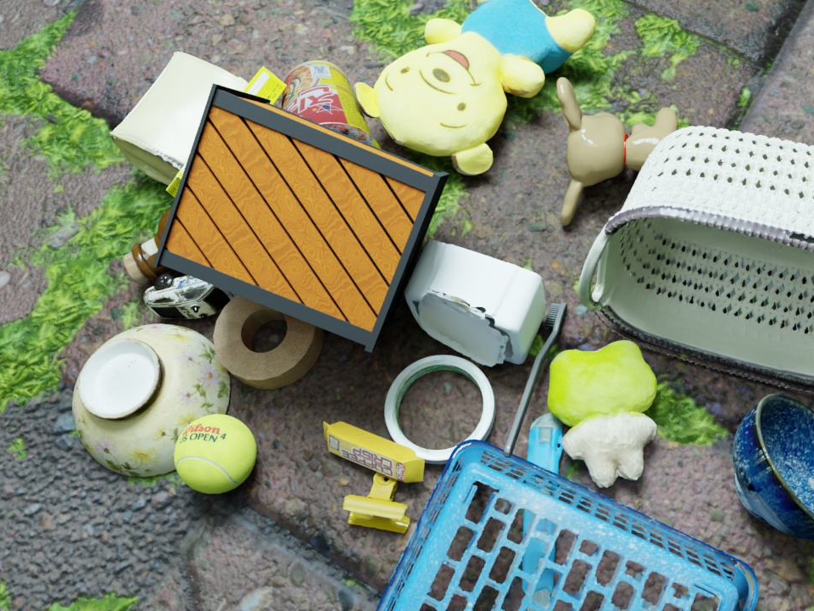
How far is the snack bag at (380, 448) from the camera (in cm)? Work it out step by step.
Opposite edges: (323, 431), (423, 471)
Physical size ~ 9.0 cm
Size in the image = sqrt((423 - 323)**2 + (471 - 431)**2) = 108 px
Focal length ~ 780 px
Distance = focal length * physical size / size in the image = 780 * 9.0 / 108 = 65.0 cm
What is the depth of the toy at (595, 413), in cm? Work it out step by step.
Opposite edges: (607, 344), (607, 487)
Physical size ~ 11.7 cm
Size in the image = 487 - 344 = 143 px
Distance = focal length * physical size / size in the image = 780 * 11.7 / 143 = 63.8 cm
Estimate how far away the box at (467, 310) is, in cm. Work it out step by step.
Opposite edges: (408, 281), (537, 332)
Physical size ~ 11.6 cm
Size in the image = sqrt((537 - 408)**2 + (332 - 281)**2) = 139 px
Distance = focal length * physical size / size in the image = 780 * 11.6 / 139 = 65.1 cm
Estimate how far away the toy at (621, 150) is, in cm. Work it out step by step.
Opposite edges: (565, 77), (565, 227)
Physical size ~ 13.6 cm
Size in the image = 227 - 77 = 150 px
Distance = focal length * physical size / size in the image = 780 * 13.6 / 150 = 70.7 cm
